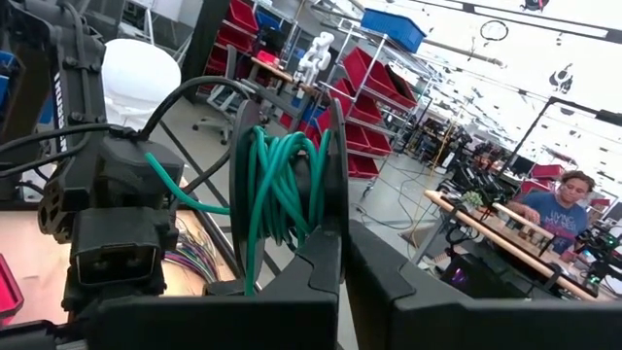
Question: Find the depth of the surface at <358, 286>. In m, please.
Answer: about 0.08 m

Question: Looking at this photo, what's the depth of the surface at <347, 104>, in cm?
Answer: about 303 cm

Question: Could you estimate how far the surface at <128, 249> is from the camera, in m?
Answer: about 0.20 m

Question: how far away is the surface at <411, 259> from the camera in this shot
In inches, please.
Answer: about 115 in

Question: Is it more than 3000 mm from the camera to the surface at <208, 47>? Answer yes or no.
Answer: yes

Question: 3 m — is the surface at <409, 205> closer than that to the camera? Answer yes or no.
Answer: no

